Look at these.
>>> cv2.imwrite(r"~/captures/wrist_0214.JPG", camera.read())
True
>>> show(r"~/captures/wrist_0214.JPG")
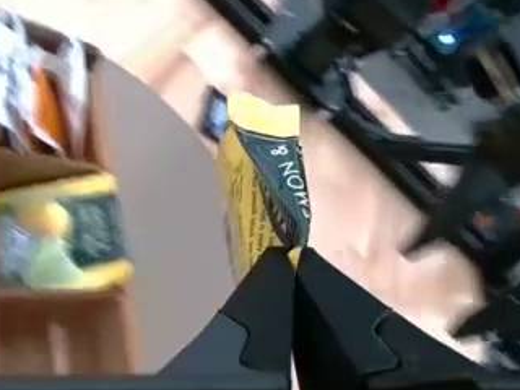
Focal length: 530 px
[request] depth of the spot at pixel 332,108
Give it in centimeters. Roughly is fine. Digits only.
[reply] 61
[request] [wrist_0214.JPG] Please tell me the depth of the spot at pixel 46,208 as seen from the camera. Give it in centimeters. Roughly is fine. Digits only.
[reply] 28
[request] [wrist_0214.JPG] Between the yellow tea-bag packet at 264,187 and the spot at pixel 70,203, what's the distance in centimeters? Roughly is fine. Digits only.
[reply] 19
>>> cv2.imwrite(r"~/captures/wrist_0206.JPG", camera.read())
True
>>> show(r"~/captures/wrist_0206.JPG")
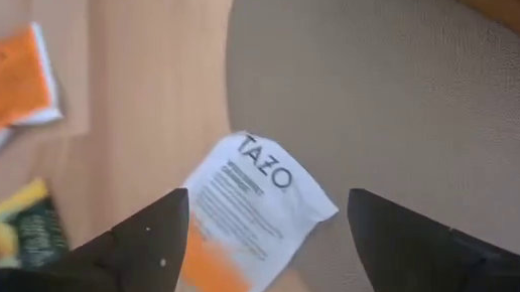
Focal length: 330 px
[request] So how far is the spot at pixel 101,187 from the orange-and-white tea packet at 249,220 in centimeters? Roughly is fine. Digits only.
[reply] 9
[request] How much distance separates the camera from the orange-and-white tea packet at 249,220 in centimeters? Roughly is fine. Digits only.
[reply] 16
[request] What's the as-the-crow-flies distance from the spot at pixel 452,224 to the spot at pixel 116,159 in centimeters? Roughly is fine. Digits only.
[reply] 17
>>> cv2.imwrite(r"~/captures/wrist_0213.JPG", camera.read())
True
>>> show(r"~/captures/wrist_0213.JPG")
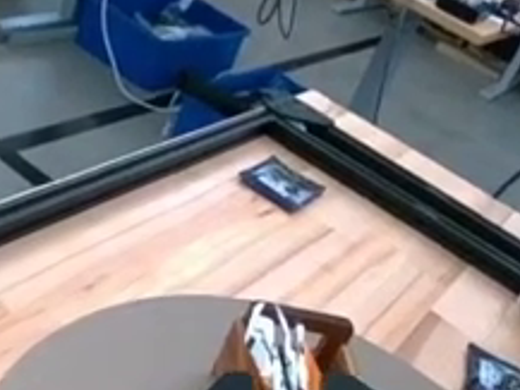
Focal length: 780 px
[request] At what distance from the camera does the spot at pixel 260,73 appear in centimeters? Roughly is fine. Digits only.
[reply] 295
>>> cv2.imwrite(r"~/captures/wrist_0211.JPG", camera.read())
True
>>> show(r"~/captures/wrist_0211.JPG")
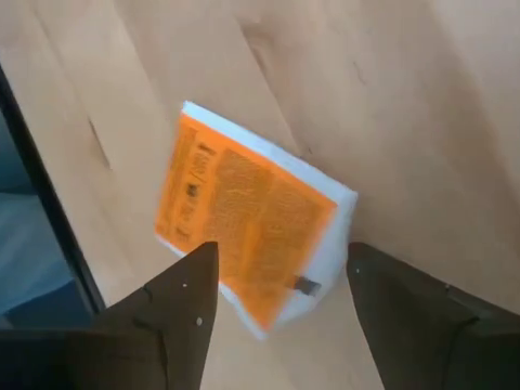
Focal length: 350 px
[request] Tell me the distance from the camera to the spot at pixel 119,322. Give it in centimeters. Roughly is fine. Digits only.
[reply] 6
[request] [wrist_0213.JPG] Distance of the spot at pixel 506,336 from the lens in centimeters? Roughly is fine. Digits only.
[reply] 67
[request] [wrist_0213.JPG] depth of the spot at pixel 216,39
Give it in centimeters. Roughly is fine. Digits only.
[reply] 285
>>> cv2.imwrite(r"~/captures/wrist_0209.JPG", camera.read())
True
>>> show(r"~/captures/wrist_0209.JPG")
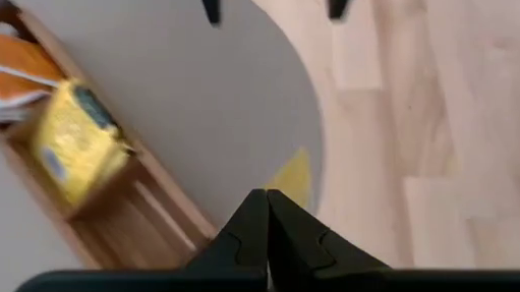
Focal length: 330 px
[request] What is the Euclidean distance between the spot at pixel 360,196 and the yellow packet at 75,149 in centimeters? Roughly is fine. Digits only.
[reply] 22
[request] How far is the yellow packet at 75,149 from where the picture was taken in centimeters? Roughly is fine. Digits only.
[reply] 22
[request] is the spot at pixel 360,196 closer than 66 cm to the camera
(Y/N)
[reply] Y
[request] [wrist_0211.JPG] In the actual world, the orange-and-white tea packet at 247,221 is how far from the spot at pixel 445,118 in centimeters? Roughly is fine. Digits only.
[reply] 7
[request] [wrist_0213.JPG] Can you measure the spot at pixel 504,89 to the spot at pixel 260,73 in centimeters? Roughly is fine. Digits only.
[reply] 177
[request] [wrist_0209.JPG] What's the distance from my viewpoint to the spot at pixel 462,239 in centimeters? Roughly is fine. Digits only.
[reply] 27
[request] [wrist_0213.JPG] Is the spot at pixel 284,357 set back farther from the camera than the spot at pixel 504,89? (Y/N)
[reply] N
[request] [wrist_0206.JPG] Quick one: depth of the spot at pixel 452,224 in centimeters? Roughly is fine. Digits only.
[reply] 15
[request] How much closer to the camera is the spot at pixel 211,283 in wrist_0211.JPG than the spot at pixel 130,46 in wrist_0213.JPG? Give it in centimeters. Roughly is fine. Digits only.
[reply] 265
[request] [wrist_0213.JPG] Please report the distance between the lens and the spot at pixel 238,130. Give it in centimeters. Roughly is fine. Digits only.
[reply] 79
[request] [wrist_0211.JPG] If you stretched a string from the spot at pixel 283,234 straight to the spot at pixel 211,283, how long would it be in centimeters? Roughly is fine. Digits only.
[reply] 3
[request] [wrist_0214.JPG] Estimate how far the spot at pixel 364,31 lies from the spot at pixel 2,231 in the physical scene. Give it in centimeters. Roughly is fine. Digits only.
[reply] 43
